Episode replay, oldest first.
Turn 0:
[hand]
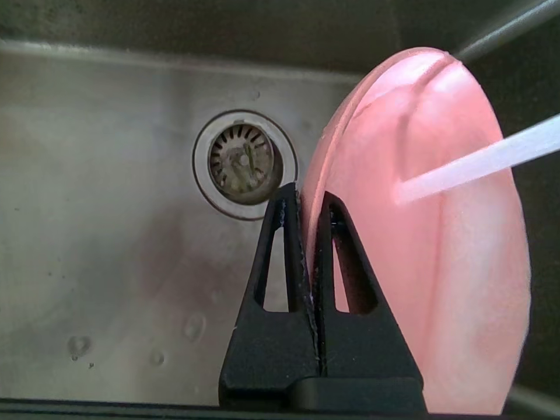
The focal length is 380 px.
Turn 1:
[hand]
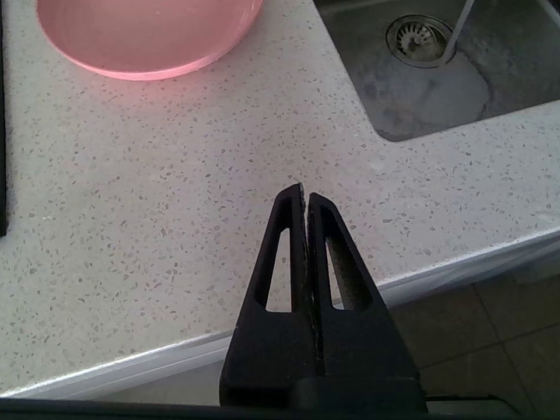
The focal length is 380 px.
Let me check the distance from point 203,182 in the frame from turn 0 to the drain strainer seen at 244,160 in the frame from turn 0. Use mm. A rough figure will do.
51

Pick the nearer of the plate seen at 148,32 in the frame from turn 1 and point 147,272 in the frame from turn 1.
point 147,272 in the frame from turn 1

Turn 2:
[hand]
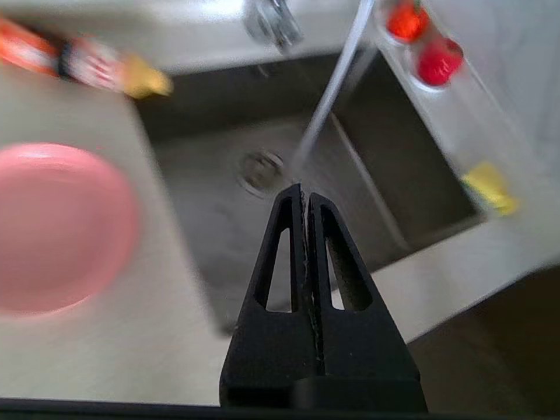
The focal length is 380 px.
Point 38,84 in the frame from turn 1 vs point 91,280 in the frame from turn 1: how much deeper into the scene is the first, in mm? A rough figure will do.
56

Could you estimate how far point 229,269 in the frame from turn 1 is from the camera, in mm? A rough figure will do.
261

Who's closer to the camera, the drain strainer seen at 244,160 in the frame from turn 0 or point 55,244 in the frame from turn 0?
point 55,244 in the frame from turn 0

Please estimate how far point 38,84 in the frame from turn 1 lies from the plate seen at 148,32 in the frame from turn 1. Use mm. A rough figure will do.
105

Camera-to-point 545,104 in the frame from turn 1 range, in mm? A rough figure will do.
327

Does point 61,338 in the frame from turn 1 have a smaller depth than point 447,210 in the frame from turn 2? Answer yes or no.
yes

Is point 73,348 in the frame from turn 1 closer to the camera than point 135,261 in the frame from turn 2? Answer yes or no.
yes

